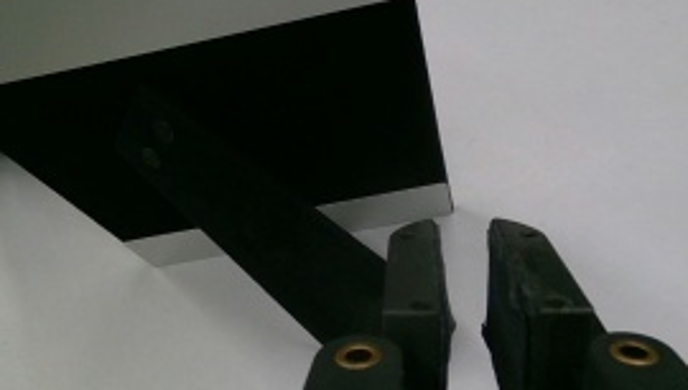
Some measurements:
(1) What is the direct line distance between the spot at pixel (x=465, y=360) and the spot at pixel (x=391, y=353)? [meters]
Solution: Approx. 0.159 meters
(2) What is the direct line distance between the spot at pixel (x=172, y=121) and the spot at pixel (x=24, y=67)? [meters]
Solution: Approx. 0.046 meters
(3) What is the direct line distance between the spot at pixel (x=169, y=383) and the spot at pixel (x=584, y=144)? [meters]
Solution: Approx. 0.231 meters
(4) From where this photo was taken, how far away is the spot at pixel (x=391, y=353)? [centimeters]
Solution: Approx. 6.9 centimeters
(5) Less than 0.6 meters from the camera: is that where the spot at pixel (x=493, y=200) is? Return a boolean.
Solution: True
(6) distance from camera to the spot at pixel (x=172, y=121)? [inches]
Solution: Approx. 7.8 inches
